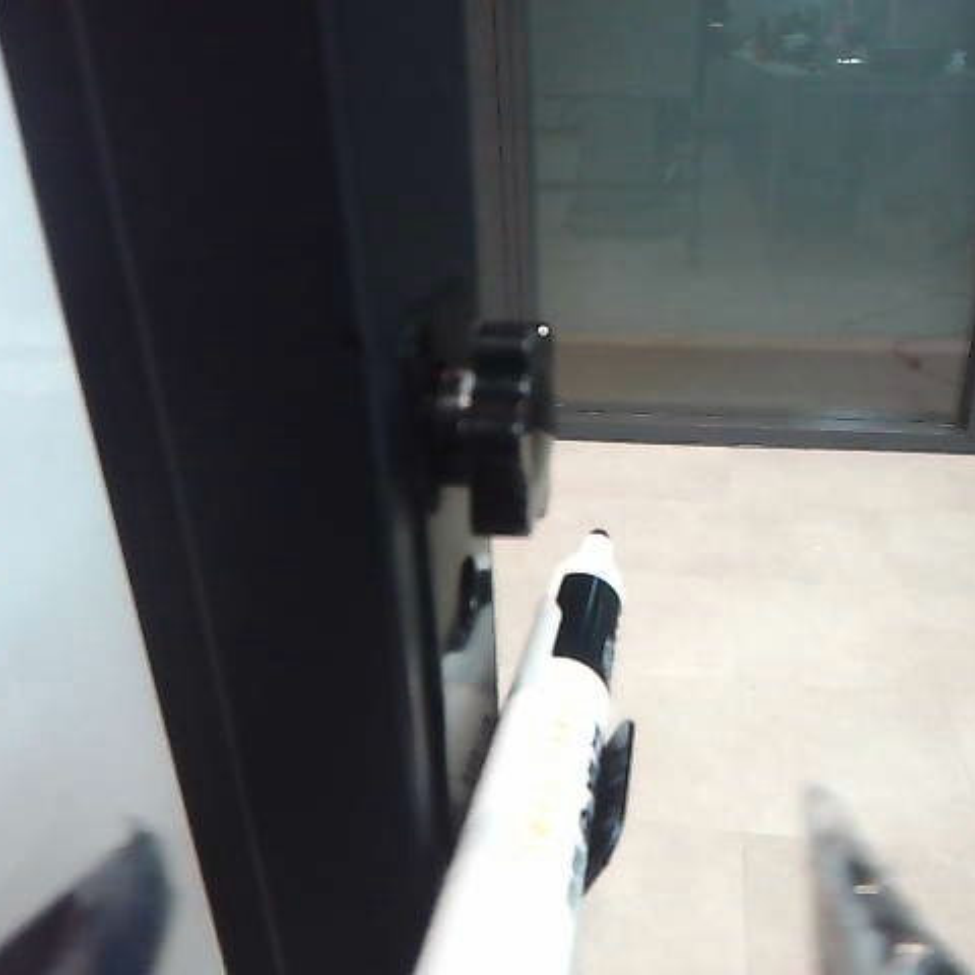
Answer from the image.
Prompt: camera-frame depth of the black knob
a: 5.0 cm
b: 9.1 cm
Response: b

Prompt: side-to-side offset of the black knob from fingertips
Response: Right by 0.1 cm.

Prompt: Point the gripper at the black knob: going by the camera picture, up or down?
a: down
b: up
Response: b

